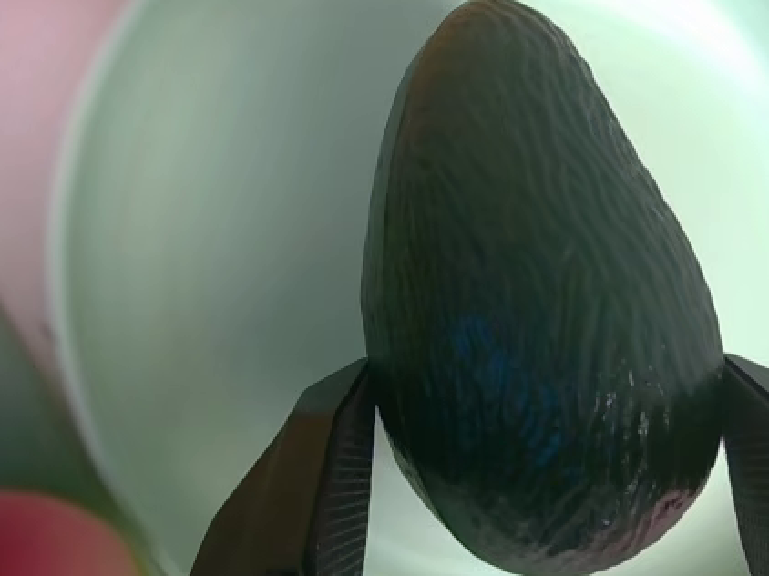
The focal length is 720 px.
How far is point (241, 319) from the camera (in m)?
0.158
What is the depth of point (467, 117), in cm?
10.1
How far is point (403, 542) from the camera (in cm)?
16.1
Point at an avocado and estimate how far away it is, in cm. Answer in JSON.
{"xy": [542, 321], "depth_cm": 9.3}
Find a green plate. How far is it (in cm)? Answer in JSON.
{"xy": [210, 221], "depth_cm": 15.6}
